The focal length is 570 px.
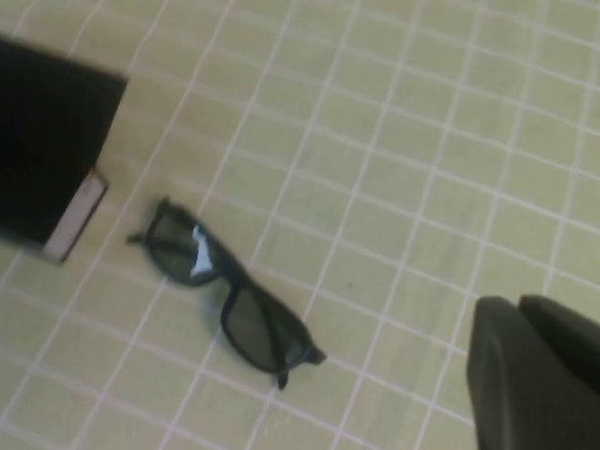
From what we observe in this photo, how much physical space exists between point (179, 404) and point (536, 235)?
267 mm

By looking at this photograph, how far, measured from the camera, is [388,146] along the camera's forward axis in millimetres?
424

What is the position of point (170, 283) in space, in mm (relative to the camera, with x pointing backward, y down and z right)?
(-378, 39, -86)

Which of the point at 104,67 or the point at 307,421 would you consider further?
the point at 104,67

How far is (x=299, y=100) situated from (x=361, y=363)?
200 mm

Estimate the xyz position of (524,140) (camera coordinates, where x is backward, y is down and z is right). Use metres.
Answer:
(-0.433, -0.063, 0.167)

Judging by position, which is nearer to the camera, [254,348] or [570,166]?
[254,348]

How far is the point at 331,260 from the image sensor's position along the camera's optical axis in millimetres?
391

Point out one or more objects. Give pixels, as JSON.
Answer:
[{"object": "glasses", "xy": [251, 328]}]

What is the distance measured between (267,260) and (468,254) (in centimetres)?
14.0

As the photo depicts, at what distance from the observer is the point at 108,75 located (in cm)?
37.2

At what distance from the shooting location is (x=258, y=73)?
44.2 centimetres

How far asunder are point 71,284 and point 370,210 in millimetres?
208

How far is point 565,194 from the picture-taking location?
0.419 metres

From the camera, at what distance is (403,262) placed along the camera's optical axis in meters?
0.394

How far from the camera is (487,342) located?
10.8 centimetres

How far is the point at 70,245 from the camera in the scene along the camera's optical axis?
378 mm
